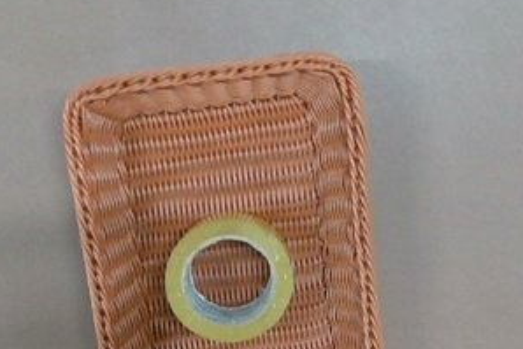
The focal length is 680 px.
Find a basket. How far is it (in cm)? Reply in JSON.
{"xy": [179, 148], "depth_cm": 61.5}
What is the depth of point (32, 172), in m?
0.62
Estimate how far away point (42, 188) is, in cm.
62.3
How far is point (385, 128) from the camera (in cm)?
62.0
